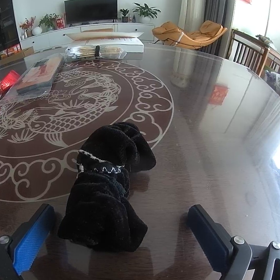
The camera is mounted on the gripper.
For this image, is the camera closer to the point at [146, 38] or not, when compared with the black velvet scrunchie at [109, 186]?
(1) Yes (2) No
(2) No
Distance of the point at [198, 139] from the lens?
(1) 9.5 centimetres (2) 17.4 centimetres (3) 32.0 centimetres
(2) 17.4 centimetres
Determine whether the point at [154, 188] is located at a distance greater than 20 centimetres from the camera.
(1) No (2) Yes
(1) No
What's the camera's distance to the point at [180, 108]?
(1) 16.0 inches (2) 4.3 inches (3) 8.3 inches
(3) 8.3 inches
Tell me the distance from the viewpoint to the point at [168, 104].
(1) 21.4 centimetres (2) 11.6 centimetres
(1) 21.4 centimetres
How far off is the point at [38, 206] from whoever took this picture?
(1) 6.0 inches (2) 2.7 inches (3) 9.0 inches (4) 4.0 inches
(4) 4.0 inches
